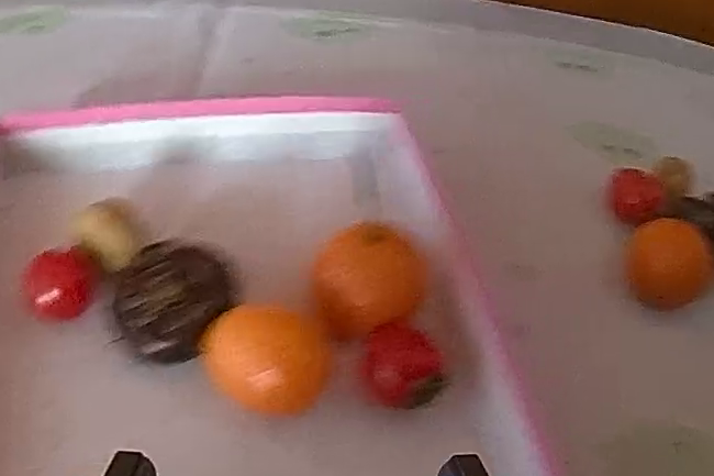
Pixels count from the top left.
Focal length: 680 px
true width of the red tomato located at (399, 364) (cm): 2.6
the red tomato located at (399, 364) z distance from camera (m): 0.203
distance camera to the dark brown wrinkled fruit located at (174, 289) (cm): 21.5
